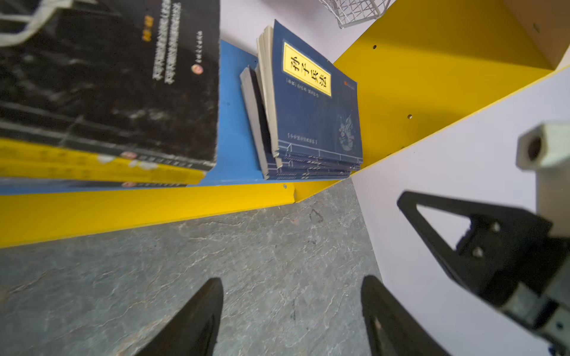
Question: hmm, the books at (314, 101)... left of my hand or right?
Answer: right

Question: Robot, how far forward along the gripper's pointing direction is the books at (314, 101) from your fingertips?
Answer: roughly 208 mm

